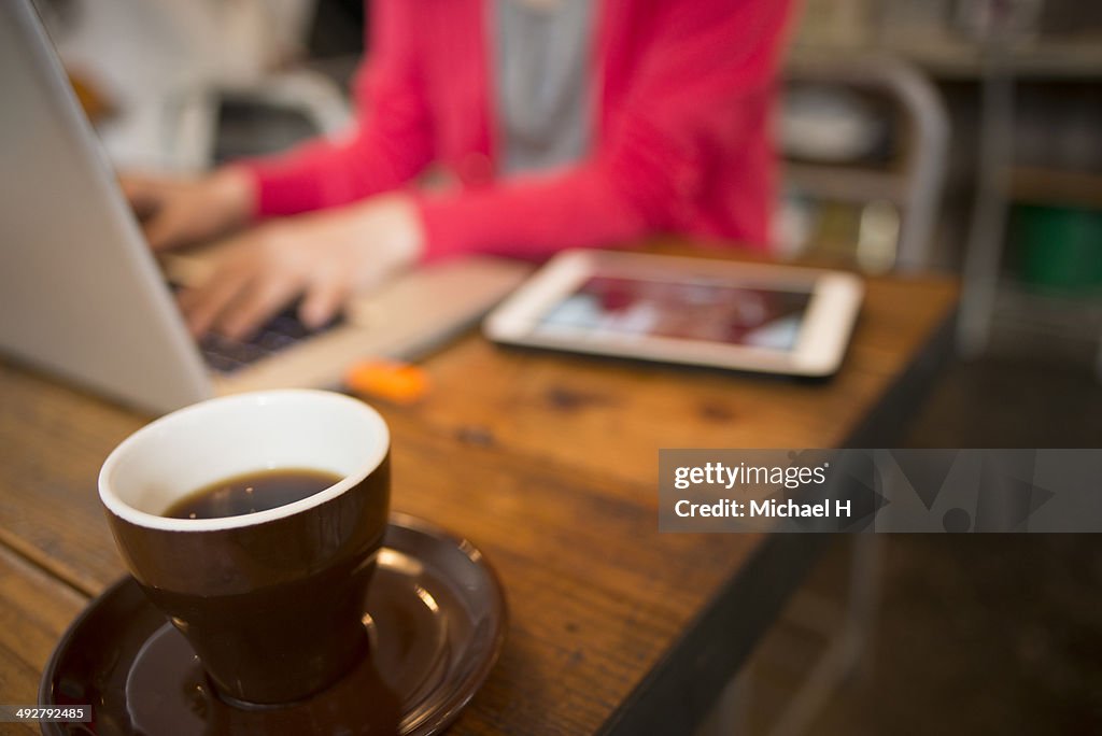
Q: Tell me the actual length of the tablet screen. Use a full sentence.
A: In real life, the tablet screen is about 13.2 cm long.
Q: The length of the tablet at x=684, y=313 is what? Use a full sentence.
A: The maximum extent of the tablet at x=684, y=313 is roughly 18.1 cm.
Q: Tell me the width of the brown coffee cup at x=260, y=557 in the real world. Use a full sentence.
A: To fit around the brown coffee cup at x=260, y=557, the fingers should spread 8.4 cm.
